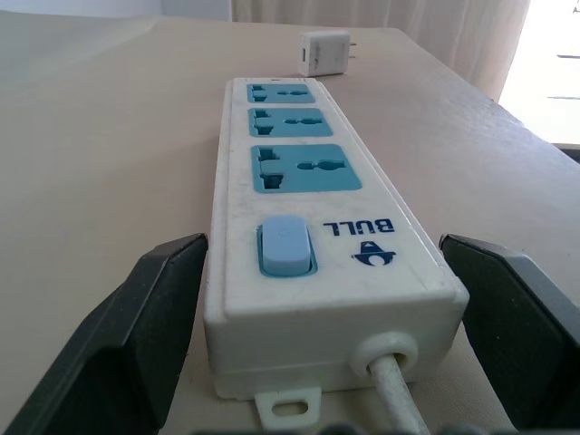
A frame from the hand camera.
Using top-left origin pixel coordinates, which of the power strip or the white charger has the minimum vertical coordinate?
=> the white charger
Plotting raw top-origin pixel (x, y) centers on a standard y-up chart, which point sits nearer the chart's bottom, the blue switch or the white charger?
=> the white charger
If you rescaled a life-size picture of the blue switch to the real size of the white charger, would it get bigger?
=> yes
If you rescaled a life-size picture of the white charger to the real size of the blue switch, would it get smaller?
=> yes
